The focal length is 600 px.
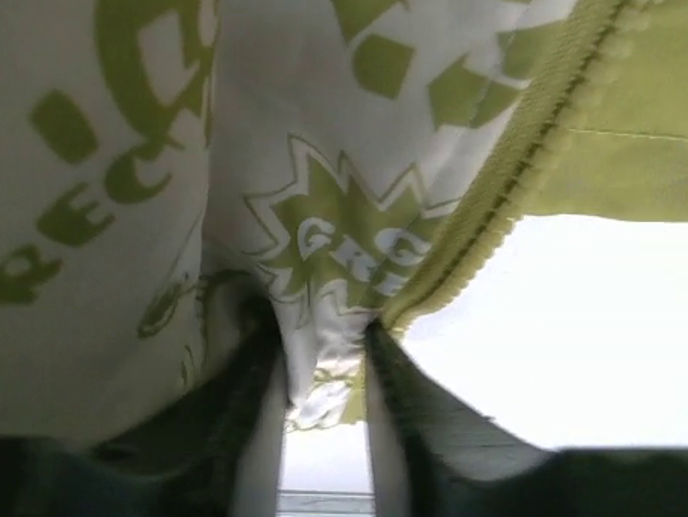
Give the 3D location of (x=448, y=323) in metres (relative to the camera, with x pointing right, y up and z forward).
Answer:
(0.024, -0.015, 0.137)

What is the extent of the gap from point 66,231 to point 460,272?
76mm

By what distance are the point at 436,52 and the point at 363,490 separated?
0.188 meters

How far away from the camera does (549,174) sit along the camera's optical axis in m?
0.106

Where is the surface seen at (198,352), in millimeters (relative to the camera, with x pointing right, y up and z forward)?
(-30, -19, 122)

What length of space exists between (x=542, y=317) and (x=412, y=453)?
7.4 centimetres

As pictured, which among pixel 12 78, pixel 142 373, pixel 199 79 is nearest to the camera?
pixel 12 78

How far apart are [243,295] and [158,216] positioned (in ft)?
0.123

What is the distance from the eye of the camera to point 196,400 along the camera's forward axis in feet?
0.299

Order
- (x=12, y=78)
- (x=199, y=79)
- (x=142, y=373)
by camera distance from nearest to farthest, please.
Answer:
(x=12, y=78) → (x=199, y=79) → (x=142, y=373)

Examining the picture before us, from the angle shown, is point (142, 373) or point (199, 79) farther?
point (142, 373)

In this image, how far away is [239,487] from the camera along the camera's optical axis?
67mm

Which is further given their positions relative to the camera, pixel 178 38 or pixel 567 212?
pixel 567 212

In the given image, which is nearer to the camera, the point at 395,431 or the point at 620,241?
the point at 395,431

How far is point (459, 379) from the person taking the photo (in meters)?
0.158

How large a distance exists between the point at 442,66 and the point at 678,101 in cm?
4.2

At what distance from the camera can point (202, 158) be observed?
0.093 m

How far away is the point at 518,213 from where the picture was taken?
0.111 metres

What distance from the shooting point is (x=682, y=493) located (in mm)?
32

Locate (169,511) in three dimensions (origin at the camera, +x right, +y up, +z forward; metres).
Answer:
(-0.014, -0.020, 0.047)

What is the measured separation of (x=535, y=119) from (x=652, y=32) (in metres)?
0.021

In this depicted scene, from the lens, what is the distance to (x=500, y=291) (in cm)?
12.8

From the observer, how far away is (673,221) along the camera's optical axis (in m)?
0.114
